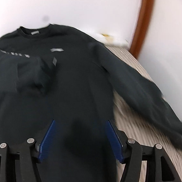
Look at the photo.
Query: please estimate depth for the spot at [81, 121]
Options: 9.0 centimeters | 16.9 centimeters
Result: 16.9 centimeters
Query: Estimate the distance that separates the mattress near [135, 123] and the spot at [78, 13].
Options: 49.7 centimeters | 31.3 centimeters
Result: 49.7 centimeters
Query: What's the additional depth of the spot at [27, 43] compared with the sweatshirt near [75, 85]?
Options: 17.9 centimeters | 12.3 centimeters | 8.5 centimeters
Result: 12.3 centimeters
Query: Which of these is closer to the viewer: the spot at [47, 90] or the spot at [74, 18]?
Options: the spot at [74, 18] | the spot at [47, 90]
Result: the spot at [47, 90]
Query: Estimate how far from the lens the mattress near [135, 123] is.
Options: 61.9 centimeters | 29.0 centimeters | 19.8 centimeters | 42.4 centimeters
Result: 19.8 centimeters
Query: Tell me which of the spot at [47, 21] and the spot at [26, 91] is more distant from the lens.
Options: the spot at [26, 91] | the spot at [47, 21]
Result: the spot at [47, 21]
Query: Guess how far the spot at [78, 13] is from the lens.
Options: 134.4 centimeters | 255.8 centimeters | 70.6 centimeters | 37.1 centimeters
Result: 37.1 centimeters
